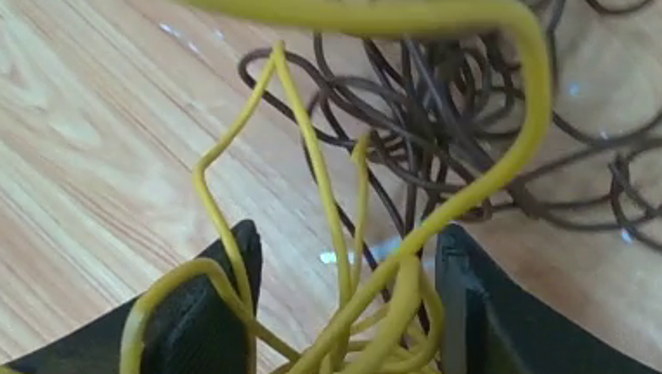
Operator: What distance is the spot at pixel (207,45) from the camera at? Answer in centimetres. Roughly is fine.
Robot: about 20 centimetres
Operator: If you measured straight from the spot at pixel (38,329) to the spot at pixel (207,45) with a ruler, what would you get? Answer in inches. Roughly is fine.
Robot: about 4 inches
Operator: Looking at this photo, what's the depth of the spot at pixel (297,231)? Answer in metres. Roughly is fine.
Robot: about 0.19 metres
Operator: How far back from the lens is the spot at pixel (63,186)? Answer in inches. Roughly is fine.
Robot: about 8 inches
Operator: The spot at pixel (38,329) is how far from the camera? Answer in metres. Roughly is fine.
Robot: about 0.21 metres
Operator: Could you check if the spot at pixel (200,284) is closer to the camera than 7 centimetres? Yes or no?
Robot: no
